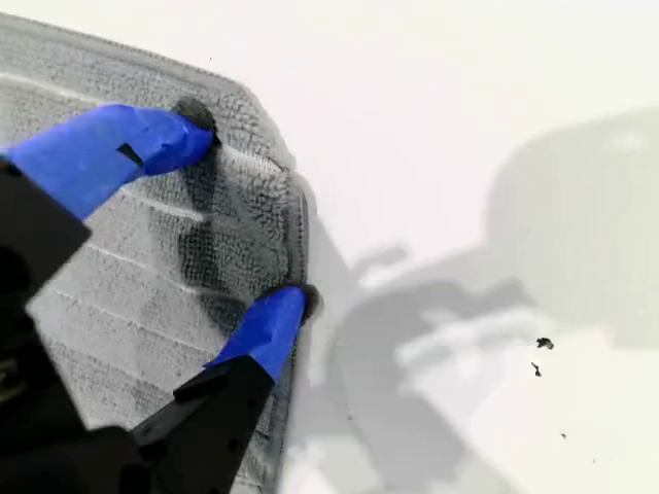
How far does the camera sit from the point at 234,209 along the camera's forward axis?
135 millimetres

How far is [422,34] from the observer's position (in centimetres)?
10.9

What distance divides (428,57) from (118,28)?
93 mm

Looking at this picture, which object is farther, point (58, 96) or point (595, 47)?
point (58, 96)

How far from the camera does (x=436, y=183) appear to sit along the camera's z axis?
0.395 ft

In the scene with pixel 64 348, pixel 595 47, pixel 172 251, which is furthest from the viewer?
pixel 64 348

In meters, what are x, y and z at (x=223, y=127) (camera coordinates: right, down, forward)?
(-0.030, -0.033, 0.128)

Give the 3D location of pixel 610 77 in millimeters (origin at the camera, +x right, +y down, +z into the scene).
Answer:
(58, -35, 97)

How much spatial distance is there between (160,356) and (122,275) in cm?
3.4

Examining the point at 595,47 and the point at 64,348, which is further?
the point at 64,348

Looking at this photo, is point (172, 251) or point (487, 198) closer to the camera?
point (487, 198)

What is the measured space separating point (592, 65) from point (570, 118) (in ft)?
0.037

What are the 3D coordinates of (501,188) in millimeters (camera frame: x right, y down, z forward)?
(41, -14, 114)

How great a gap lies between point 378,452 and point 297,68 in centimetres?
12.4

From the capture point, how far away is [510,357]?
0.421 ft

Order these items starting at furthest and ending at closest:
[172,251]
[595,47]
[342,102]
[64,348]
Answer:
[64,348] > [172,251] > [342,102] > [595,47]

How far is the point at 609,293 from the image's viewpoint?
0.370ft

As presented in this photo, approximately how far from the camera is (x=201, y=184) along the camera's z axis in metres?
0.137

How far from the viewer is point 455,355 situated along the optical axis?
0.134 m

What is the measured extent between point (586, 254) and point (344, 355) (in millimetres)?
76

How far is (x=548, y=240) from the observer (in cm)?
11.4

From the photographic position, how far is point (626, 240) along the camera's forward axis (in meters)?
0.107

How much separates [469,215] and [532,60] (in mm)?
38
